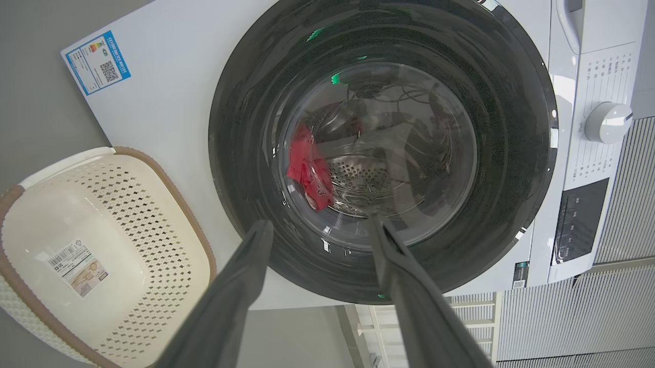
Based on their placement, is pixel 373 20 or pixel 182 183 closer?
pixel 373 20

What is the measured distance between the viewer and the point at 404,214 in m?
0.423

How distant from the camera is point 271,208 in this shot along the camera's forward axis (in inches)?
15.76

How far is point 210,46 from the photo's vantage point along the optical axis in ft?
1.089

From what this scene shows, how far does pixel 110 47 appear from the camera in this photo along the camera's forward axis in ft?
1.148

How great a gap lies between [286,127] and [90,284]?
0.388 metres

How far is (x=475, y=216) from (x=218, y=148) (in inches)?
14.86

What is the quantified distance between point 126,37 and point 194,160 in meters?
0.194

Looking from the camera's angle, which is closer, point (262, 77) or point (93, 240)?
point (262, 77)

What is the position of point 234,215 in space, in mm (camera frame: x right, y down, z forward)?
(-146, 62, 401)

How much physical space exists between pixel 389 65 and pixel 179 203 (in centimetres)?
39.5

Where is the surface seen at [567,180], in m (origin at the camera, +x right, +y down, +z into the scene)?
(0.341, 0.005, 0.345)

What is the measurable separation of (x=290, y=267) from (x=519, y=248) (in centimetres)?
36.4

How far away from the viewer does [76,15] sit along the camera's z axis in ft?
1.103

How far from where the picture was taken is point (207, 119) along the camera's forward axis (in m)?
0.381

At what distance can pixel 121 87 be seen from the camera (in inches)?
14.79

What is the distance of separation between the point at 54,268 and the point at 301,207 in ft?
1.184

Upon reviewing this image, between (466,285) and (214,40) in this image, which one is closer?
(214,40)

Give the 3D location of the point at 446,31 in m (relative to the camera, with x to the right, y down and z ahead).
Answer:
(0.133, -0.161, 0.275)

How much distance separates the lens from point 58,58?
367 millimetres

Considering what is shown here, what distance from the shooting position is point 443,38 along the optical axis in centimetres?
28.1
